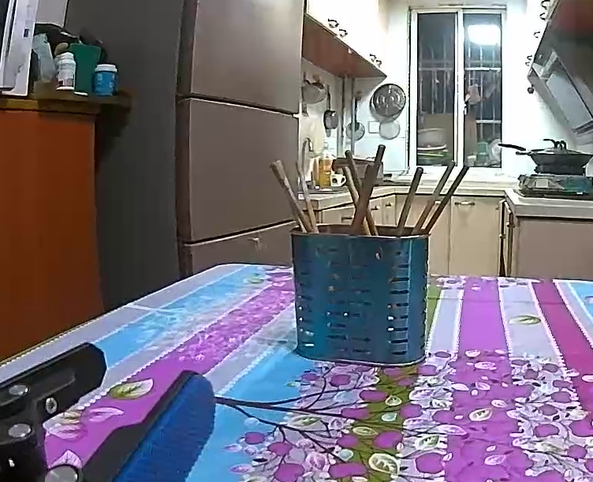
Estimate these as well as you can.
Depth of pixel (x=235, y=160) from the viewer? Answer in inches. Answer in JSON.

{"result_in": 50.5}

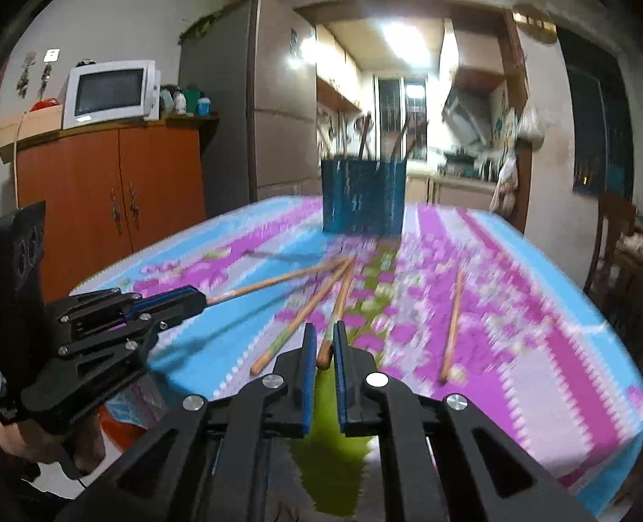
Depth of pixel (x=339, y=239) from the viewer? Answer in inches. Answer in JSON.

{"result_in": 17.1}

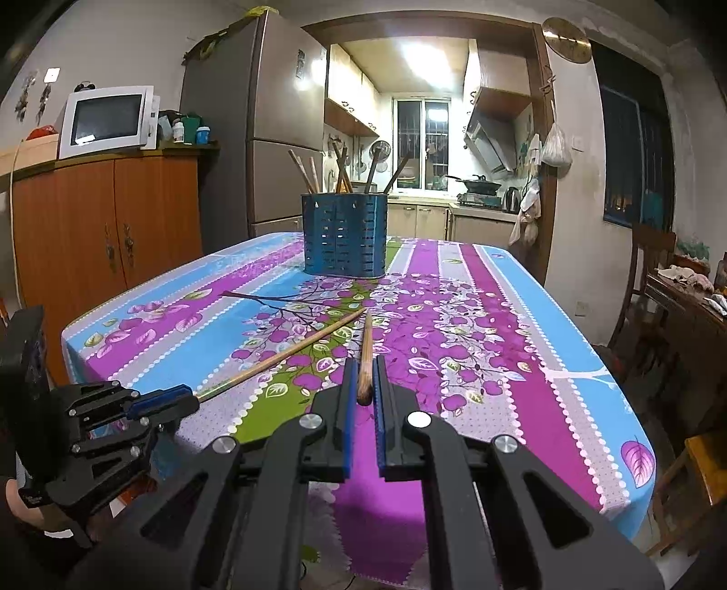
Depth of pixel (x=283, y=284) from the viewer? Answer in inches. Answer in JSON.

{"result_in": 17.2}

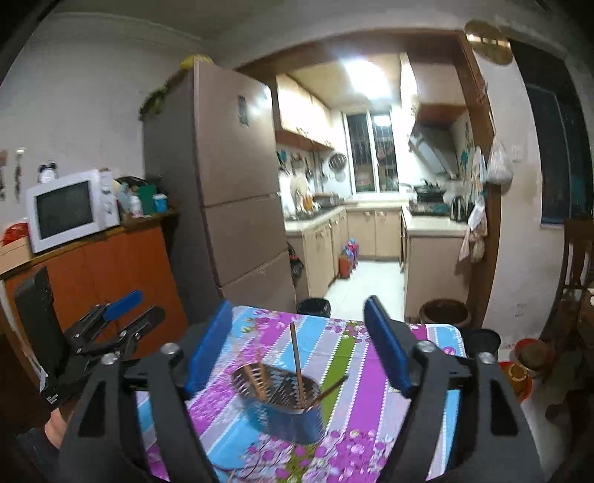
Depth of pixel (x=250, y=259) from the viewer? Answer in inches. Answer in JSON.

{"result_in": 43.1}

